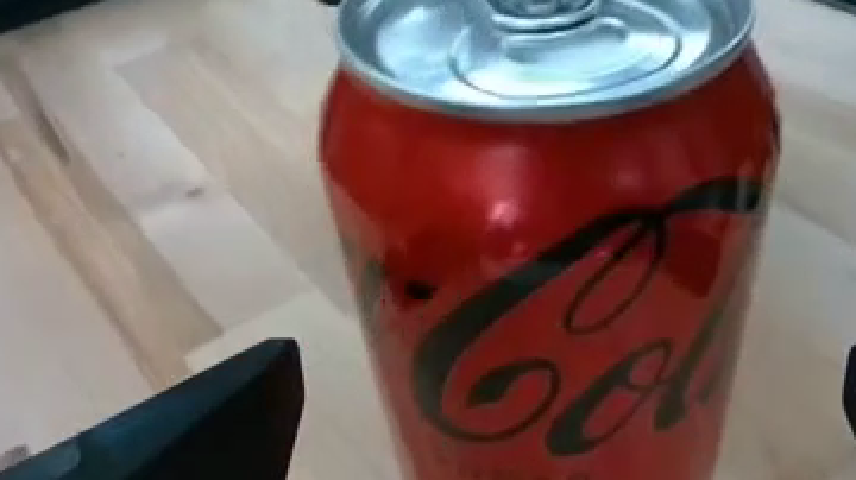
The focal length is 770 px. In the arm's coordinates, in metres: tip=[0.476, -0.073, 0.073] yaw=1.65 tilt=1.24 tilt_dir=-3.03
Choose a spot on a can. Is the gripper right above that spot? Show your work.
Can: at (550, 127)
Where the gripper would land: (577, 375)
Offset right in the picture: about -0.002 m
Offset up in the picture: about 0.005 m
Picture right, in the arm's axes = (cos(yaw), sin(yaw)) = (cos(1.65), sin(1.65)) = (-0.079, 0.997)
Picture up, in the arm's axes = (-sin(yaw), cos(yaw)) = (-0.997, -0.079)
Move = offset right * picture right + offset up * picture up = -0.002 * (-0.079, 0.997) + 0.005 * (-0.997, -0.079) = (-0.005, -0.002) m
Goal = tip + move = (0.476, -0.073) + (-0.005, -0.002) = (0.471, -0.075) m
Length of the move = sqrt((-0.005)^2 + (-0.002)^2) = 0.005 m
Lined up (within 0.02 m)? 0.005 < 0.02, so yes
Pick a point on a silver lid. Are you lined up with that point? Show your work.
Silver lid: at (533, 22)
Where the gripper would land: (577, 375)
Offset right in the picture: about -0.002 m
Offset up in the picture: about 0.021 m
Picture right, in the arm's axes = (cos(yaw), sin(yaw)) = (cos(1.65), sin(1.65)) = (-0.079, 0.997)
Picture up, in the arm's axes = (-sin(yaw), cos(yaw)) = (-0.997, -0.079)
Move = offset right * picture right + offset up * picture up = -0.002 * (-0.079, 0.997) + 0.021 * (-0.997, -0.079) = (-0.021, -0.004) m
Goal = tip + move = (0.476, -0.073) + (-0.021, -0.004) = (0.455, -0.077) m
Length of the move = sqrt((-0.021)^2 + (-0.004)^2) = 0.021 m
Lined up (within 0.02 m)? 0.021 >= 0.02, so no
